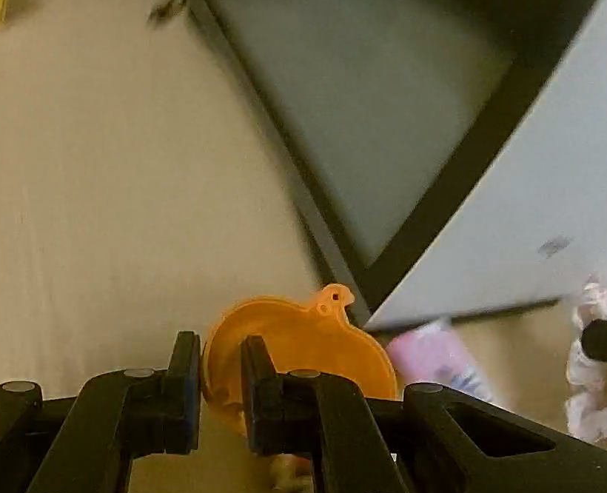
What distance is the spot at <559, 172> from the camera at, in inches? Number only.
8.6

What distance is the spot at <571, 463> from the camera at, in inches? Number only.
2.7

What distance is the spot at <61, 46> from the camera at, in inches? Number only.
14.0

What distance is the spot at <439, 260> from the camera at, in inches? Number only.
9.3

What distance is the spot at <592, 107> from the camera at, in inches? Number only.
7.5

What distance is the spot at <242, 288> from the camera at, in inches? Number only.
10.9

